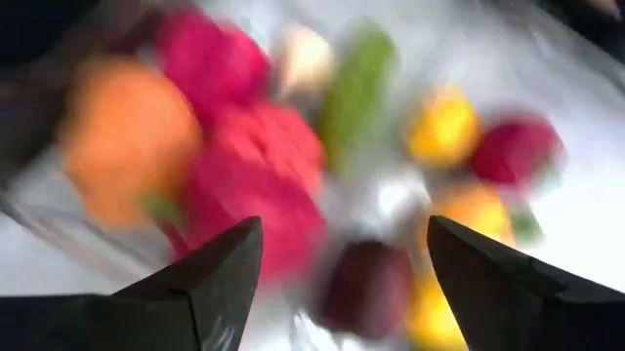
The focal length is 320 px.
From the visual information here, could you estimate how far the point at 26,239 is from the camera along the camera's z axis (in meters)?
0.230

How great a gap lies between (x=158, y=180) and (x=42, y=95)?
0.166 meters

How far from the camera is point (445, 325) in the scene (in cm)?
20.9

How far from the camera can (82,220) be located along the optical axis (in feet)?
0.791

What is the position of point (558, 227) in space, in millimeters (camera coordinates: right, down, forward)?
(244, 51, 314)

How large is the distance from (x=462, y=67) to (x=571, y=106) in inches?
5.54

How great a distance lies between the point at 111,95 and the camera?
0.614 feet

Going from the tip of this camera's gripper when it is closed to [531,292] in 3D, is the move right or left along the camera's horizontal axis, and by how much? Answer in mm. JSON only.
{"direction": "right", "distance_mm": 31}

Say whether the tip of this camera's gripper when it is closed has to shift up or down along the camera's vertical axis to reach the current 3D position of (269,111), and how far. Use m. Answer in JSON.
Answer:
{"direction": "up", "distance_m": 0.062}

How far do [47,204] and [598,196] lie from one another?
51.7 centimetres

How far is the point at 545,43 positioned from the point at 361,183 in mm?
319

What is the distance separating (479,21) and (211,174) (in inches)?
14.96

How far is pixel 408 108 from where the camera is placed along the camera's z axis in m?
0.326

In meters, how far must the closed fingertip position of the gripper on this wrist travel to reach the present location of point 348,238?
0.168

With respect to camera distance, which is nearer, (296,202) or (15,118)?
(296,202)

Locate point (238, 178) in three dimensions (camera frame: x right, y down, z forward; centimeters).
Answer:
(-4.4, 0.1, 18.6)

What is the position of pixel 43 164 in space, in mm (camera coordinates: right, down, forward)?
(-214, -10, 247)

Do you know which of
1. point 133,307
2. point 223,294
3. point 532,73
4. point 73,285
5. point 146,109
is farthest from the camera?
point 532,73

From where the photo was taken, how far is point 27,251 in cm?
22.8

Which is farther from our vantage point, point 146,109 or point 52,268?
point 52,268

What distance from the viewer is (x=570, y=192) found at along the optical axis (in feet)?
1.084

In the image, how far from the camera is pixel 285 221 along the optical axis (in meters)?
0.186

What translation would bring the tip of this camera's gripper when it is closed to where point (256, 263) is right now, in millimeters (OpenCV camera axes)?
(-28, 8, -12)

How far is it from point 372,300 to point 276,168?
0.343 feet

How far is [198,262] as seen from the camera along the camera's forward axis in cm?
7.2

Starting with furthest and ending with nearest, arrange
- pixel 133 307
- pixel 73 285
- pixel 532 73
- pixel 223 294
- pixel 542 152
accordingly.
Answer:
pixel 532 73 → pixel 542 152 → pixel 73 285 → pixel 223 294 → pixel 133 307

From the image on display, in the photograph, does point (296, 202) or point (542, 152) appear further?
point (542, 152)
